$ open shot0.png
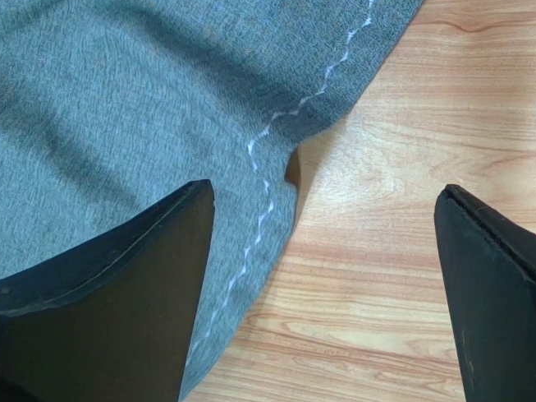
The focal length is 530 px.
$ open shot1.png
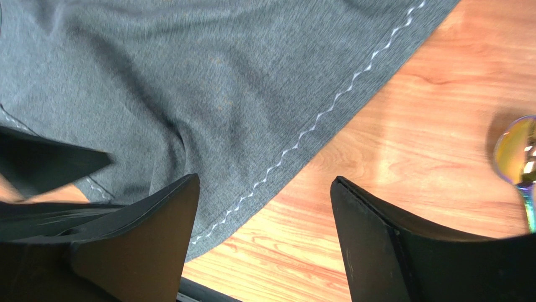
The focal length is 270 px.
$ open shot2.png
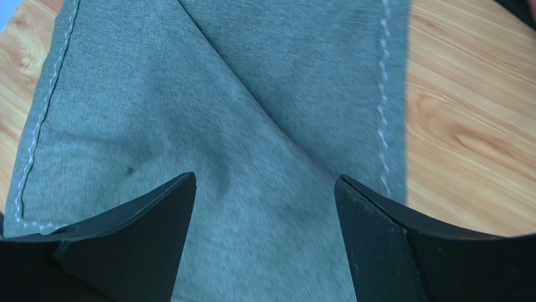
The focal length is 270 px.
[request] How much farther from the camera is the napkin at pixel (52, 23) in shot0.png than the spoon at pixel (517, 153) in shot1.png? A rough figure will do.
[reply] 16 cm
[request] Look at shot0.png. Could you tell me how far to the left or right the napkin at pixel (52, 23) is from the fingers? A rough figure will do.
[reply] Left by 18 cm
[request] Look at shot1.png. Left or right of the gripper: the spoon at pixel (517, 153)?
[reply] Right
